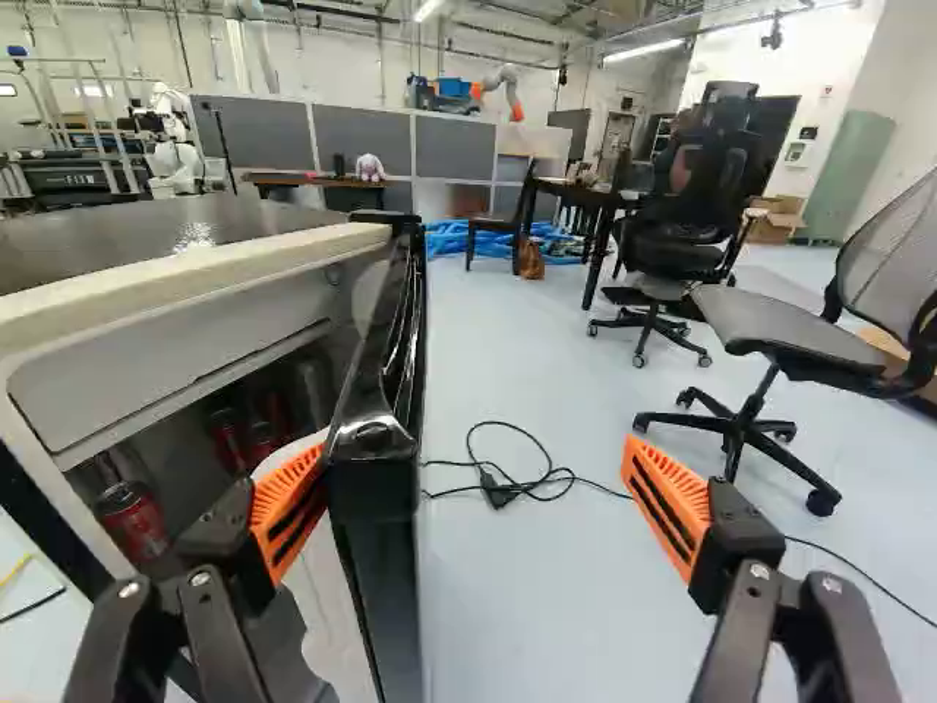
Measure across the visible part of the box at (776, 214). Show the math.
True size ≈ 64.0 cm
Opposite edges: (776, 196), (776, 243)
Apparent size = 243 - 196 = 47 px
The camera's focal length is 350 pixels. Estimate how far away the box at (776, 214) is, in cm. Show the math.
Distance = focal length · true size / apparent size = 350 · 64.0 / 47 = 476.6 cm
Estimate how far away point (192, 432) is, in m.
0.598
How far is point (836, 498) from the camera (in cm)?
108.3
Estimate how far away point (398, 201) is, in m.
3.418
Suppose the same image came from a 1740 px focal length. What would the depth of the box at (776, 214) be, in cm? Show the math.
Distance = focal length · true size / apparent size = 1740 · 64.0 / 47 = 2369.4 cm
